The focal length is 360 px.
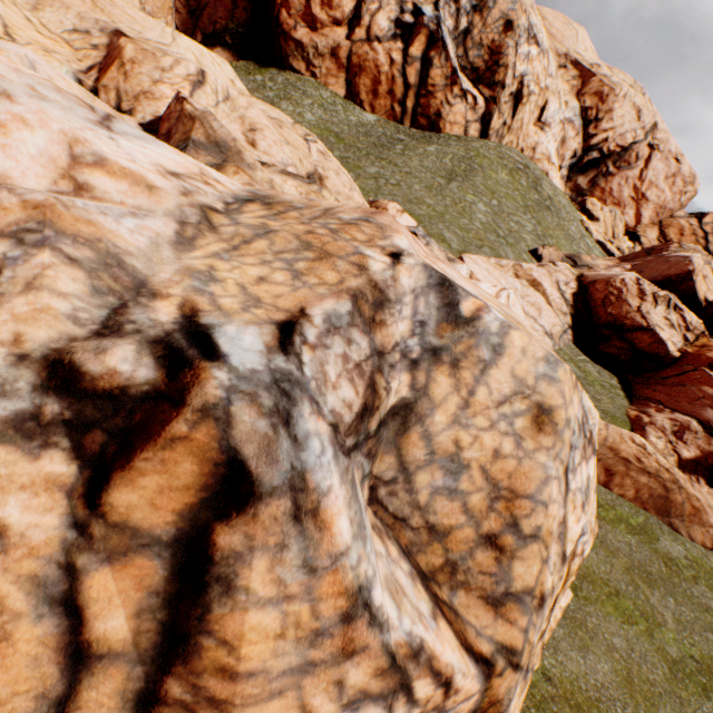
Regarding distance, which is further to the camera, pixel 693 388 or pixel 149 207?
pixel 693 388

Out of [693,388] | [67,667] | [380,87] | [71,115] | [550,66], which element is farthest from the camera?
[550,66]

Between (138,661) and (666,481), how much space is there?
50.5 ft

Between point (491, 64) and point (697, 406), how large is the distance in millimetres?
37905

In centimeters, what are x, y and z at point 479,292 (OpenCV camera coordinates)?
(220, -114, 637)

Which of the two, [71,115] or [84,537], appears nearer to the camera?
[84,537]

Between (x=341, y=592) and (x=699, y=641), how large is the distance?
38.3 ft

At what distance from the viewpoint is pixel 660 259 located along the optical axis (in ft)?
75.0

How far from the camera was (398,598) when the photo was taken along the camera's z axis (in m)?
3.93

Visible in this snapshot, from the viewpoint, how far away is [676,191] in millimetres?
56688

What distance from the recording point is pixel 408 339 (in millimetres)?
4660

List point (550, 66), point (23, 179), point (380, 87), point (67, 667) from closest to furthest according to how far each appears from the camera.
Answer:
1. point (67, 667)
2. point (23, 179)
3. point (380, 87)
4. point (550, 66)

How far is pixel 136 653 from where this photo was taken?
9.61ft

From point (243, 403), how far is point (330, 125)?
115 ft

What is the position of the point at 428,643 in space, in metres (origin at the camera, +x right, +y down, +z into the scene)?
(0.76, 3.05, 3.79)

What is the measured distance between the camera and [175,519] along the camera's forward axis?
9.26ft

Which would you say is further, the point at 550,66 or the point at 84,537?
the point at 550,66

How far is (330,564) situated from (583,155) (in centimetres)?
6680

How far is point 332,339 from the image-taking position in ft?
12.6

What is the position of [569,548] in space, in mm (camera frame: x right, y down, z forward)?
(3032, 2731, 5066)

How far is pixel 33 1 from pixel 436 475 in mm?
26884

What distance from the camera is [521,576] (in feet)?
14.6

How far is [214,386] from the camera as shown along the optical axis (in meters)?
3.01
